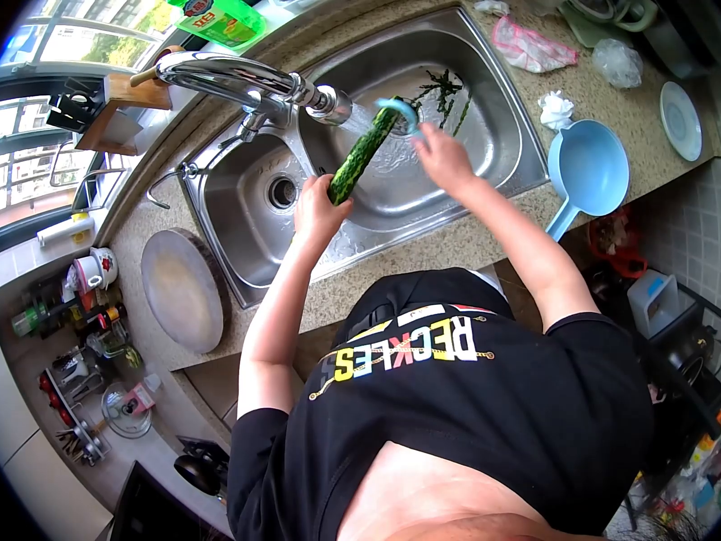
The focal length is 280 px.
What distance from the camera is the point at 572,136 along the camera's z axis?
1.041 feet

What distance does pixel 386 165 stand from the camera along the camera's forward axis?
2.227 feet

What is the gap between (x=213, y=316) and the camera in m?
0.64

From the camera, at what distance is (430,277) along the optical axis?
41.6 centimetres

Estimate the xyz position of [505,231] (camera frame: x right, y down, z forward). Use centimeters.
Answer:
(20.7, -5.5, 35.7)

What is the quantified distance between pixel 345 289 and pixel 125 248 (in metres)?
0.86

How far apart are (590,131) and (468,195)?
0.27 meters

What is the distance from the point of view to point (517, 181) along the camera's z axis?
0.46 metres

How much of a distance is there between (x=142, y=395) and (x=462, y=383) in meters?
1.57

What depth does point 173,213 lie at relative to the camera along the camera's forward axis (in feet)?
2.09

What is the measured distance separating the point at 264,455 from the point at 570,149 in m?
0.57

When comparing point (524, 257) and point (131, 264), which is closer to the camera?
point (524, 257)

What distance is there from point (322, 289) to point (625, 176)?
0.66 meters

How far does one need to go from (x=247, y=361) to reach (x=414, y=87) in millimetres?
702

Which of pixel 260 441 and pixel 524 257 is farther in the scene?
pixel 524 257

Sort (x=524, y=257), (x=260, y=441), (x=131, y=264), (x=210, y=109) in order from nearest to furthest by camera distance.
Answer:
(x=260, y=441) < (x=524, y=257) < (x=210, y=109) < (x=131, y=264)

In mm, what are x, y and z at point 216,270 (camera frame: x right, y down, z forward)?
(-358, 1, 624)

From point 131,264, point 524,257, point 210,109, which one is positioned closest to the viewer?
point 524,257

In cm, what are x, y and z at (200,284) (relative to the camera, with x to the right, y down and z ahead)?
(-40.8, 3.6, 62.2)

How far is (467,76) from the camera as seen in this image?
53.8 cm

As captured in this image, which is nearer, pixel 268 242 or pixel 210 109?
pixel 210 109

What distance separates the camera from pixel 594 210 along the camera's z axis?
0.34 m

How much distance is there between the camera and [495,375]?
17.4 centimetres
